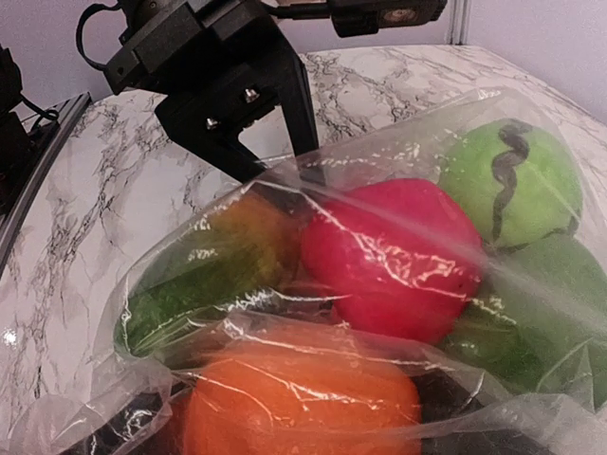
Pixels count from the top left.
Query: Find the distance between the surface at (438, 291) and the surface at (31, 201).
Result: 14.0 inches.
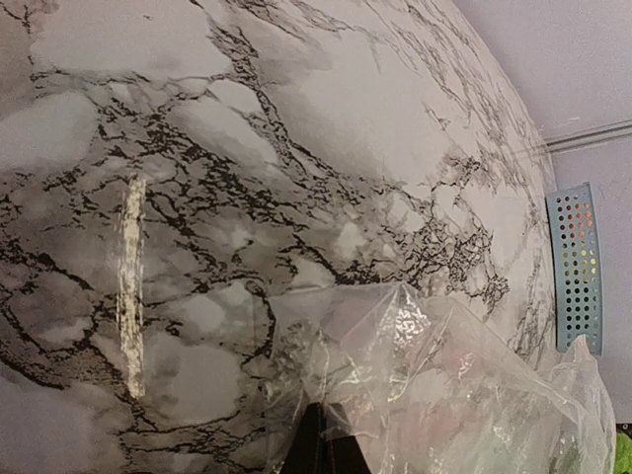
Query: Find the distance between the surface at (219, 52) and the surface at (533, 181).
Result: 18.3 inches.
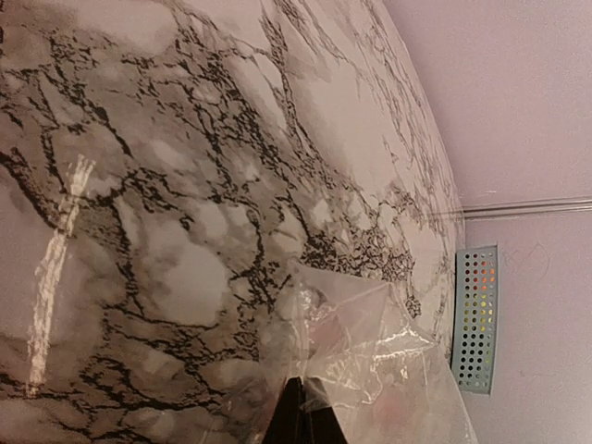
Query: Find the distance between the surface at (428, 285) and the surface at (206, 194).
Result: 11.4 inches.
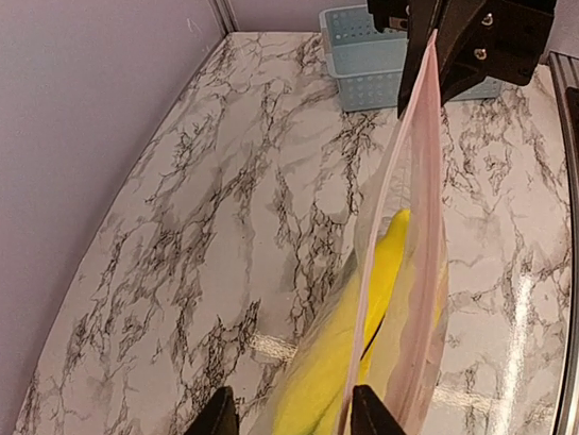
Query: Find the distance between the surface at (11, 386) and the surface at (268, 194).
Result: 20.8 inches.
